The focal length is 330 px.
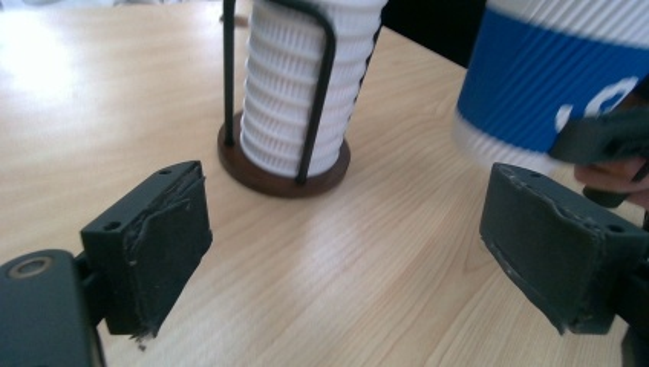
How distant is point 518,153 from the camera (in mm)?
153

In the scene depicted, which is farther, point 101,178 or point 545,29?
point 101,178

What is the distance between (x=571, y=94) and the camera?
13.3 centimetres

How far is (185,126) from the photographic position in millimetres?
272

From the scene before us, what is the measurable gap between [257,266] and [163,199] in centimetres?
12.6

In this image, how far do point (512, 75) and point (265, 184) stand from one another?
0.16 m

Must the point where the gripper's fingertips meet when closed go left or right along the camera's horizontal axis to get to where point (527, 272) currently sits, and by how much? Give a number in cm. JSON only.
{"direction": "right", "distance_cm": 3.8}

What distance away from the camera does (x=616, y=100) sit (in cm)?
13.4

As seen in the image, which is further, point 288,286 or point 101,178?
point 101,178

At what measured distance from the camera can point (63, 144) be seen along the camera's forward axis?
0.23 meters

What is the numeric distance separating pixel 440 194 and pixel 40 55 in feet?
1.24

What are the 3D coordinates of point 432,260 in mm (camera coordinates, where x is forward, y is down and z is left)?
(228, 54, -75)

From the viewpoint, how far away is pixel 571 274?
0.07 metres

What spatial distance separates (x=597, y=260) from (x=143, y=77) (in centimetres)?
35.2

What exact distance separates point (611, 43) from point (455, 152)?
8.66 inches

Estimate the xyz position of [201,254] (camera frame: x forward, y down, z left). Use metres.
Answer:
(0.094, 0.021, 0.035)

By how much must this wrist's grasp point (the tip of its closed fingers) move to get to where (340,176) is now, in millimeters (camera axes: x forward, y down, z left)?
(145, -12, -3)

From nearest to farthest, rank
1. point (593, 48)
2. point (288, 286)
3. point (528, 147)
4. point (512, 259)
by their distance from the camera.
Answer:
point (512, 259), point (593, 48), point (528, 147), point (288, 286)

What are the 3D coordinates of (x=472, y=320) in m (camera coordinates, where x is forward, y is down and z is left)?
(0.201, 0.084, -0.091)

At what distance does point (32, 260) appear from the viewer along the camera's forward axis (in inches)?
2.52

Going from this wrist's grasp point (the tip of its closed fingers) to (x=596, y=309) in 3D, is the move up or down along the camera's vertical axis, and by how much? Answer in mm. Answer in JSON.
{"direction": "down", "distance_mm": 19}

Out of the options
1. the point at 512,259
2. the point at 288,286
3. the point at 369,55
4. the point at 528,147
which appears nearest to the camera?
the point at 512,259

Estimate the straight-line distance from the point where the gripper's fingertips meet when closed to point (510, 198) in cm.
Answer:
4.7

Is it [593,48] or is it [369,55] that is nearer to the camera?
[593,48]

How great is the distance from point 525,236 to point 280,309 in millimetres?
135

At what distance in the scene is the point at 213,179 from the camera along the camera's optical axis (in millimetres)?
237

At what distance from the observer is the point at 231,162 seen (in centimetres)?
24.0
